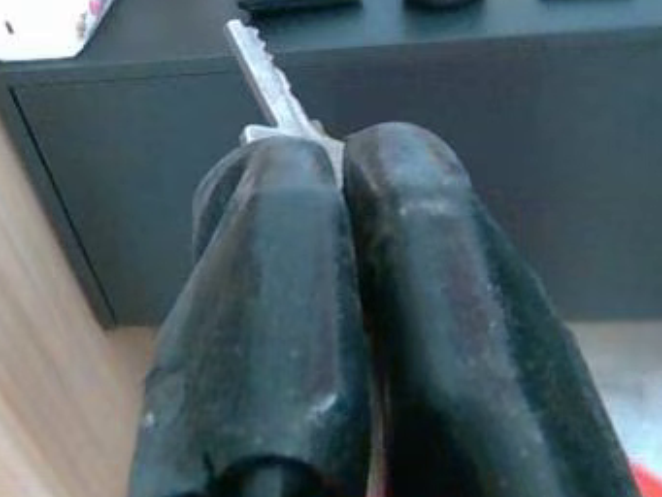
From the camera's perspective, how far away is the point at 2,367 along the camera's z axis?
67.6cm

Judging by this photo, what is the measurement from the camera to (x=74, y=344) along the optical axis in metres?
0.795

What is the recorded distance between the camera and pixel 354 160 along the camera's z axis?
83 millimetres

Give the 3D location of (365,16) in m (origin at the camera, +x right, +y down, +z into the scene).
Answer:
(0.028, -0.189, 0.623)

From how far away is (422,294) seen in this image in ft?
0.209

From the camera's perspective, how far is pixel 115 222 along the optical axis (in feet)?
2.437

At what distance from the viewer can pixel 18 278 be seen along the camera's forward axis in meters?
0.696

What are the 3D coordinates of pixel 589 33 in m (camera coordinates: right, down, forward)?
(0.190, -0.159, 0.572)

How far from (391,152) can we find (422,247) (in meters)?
0.018

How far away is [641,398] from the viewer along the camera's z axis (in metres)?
0.979

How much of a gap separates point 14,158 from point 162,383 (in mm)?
690

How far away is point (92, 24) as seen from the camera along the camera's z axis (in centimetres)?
64.5

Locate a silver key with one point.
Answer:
(266, 90)
